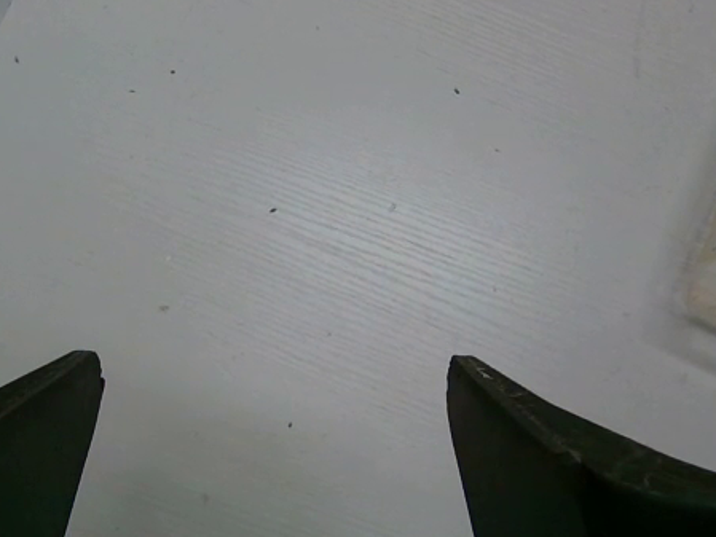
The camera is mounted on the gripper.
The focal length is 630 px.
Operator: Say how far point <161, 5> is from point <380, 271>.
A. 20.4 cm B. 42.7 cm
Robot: A
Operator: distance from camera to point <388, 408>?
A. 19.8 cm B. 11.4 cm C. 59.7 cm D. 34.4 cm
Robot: D
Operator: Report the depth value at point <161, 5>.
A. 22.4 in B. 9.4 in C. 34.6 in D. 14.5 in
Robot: D
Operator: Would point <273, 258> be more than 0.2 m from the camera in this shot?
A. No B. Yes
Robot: B
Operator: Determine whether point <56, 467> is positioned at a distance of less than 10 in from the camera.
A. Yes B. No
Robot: A
